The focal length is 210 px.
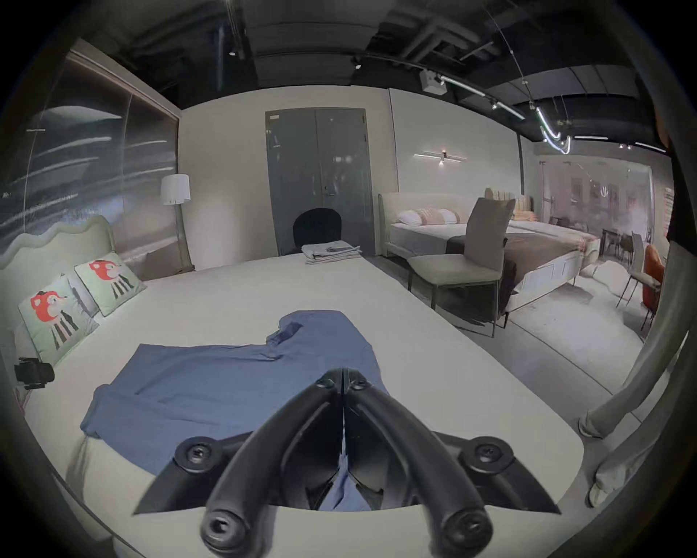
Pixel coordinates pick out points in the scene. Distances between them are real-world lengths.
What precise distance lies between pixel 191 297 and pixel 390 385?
872 mm

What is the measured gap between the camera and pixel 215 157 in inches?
84.76

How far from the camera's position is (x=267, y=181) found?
2483 millimetres

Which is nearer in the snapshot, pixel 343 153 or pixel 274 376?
pixel 274 376

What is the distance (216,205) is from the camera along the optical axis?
93.60 inches

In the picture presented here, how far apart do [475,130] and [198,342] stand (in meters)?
4.901

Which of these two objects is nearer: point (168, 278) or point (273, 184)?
point (168, 278)

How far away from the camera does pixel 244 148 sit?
2.231 m

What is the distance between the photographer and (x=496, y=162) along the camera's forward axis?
316.7 cm

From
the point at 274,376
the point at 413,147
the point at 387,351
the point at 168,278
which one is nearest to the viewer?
the point at 274,376

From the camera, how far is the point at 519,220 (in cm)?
321.0

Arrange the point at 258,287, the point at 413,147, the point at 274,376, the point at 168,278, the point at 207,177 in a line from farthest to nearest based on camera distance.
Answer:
1. the point at 413,147
2. the point at 207,177
3. the point at 168,278
4. the point at 258,287
5. the point at 274,376

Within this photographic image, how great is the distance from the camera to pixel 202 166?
2135mm

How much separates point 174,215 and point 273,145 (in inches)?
65.42

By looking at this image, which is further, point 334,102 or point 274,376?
point 334,102

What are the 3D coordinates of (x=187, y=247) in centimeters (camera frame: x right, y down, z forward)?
(-236.3, -48.3, 240.5)

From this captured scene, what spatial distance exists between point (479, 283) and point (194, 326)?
1274 mm

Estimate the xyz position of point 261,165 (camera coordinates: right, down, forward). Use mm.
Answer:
(-1195, -1573, 2381)

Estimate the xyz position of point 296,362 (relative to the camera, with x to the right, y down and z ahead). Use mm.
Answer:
(-100, 157, 368)

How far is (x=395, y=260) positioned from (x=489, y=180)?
2863mm

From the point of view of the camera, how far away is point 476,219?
114.5 centimetres

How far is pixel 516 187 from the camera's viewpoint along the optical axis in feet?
11.368

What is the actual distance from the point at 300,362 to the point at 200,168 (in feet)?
10.445
